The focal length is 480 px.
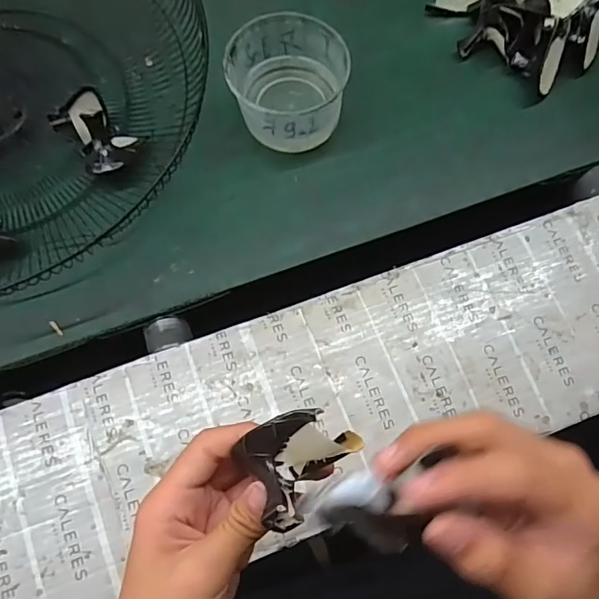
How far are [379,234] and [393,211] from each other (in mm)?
30

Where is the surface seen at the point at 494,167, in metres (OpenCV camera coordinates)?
(0.213, -0.137, 0.528)

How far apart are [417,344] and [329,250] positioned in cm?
13.1

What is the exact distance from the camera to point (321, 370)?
428mm

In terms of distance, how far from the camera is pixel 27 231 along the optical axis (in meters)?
0.520

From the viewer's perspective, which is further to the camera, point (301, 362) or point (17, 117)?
point (17, 117)

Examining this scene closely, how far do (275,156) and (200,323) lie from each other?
0.195m

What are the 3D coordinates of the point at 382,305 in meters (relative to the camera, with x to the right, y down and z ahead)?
(0.080, 0.010, 0.450)

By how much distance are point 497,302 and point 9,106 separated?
0.527 m

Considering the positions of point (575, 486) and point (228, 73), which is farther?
point (228, 73)

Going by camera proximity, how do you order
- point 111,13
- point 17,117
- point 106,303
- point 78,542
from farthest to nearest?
point 111,13 → point 17,117 → point 106,303 → point 78,542

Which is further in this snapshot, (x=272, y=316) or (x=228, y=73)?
(x=228, y=73)

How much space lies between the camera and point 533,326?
17.07 inches

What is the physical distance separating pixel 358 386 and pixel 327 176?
0.762ft

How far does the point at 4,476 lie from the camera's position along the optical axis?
409mm

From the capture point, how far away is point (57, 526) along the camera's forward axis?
0.388m

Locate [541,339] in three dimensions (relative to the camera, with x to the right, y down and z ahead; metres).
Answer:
(0.227, 0.039, 0.428)

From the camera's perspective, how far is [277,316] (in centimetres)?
45.5

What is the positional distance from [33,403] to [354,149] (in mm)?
395

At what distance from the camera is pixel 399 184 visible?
52.8 centimetres

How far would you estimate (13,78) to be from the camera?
581mm

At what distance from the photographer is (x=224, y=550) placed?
0.758 feet

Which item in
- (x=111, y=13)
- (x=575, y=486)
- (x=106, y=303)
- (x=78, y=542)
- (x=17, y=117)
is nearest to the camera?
(x=575, y=486)
